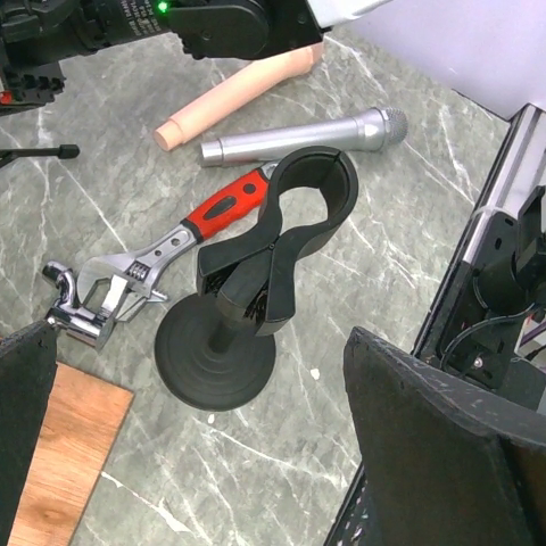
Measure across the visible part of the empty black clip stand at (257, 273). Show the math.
Physical span ≈ 4.7 cm
Edge pixels: (202, 247), (293, 291)
Apparent span = √((293 - 202)² + (291 - 247)²) = 101 px
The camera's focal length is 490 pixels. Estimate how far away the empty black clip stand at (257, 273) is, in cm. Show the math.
Depth = focal length × physical span / apparent span = 490 × 4.7 / 101 = 22.8 cm
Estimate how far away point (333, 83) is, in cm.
59.8
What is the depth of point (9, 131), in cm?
50.4
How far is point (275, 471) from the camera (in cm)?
42.1
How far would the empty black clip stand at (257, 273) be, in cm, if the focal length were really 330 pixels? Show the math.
Depth = focal length × physical span / apparent span = 330 × 4.7 / 101 = 15.4 cm
